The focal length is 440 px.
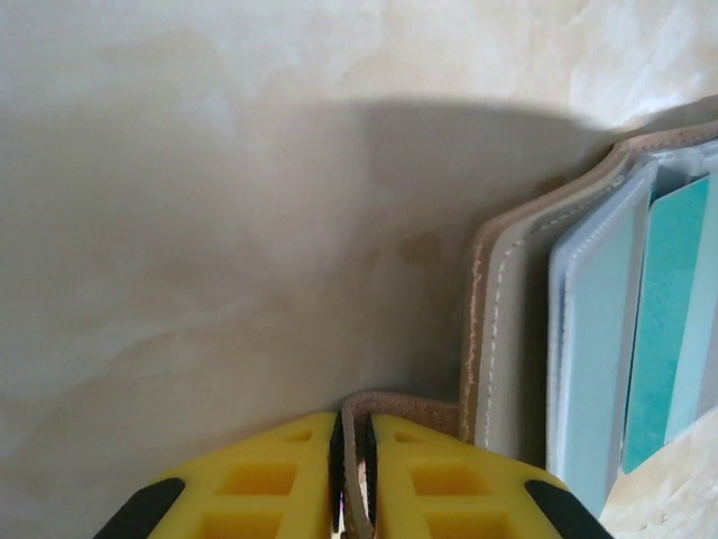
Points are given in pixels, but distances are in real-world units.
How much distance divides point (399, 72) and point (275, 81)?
0.02 meters

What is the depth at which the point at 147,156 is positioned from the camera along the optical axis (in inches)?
2.49

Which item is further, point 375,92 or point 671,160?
point 671,160

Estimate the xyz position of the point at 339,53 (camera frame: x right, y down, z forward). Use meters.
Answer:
(-0.002, -0.035, 0.071)

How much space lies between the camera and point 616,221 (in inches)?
3.27

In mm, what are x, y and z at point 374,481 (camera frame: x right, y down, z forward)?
(4, 36, 76)

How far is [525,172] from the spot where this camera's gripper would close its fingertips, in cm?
6.7

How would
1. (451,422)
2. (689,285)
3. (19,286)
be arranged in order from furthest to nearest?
(689,285), (451,422), (19,286)

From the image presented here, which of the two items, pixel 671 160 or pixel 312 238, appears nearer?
pixel 312 238

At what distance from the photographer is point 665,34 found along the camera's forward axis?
10.1cm

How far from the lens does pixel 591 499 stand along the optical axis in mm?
107

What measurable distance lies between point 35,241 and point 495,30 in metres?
0.08

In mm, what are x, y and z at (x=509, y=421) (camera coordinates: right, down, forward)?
(29, 28, 82)

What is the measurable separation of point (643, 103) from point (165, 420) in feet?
0.41

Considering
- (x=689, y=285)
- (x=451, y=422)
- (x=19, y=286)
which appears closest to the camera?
(x=19, y=286)

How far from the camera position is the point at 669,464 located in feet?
0.57

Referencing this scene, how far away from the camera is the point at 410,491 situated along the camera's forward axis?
6.1 centimetres

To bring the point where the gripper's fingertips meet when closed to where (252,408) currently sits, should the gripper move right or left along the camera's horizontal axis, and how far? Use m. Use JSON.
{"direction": "left", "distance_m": 0.020}

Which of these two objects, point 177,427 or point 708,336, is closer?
point 177,427

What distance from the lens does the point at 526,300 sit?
7.7 cm

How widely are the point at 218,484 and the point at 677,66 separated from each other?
13.4cm

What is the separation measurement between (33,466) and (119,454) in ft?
0.04

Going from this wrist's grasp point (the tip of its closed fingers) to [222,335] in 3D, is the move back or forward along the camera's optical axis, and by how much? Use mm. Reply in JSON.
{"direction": "back", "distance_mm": 17}

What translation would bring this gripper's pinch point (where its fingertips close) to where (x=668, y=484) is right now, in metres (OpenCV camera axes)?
(0.130, 0.053, 0.086)

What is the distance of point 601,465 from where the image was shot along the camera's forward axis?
0.11m

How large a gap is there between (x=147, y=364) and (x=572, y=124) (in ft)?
0.32

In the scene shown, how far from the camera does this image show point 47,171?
0.193ft
